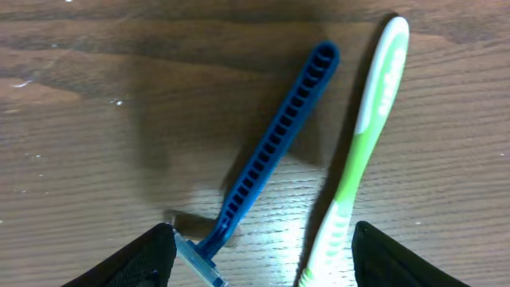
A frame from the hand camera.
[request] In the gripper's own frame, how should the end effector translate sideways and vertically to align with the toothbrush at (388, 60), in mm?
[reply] 55 to the right; 56 up
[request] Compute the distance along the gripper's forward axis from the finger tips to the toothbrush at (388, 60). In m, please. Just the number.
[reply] 0.040
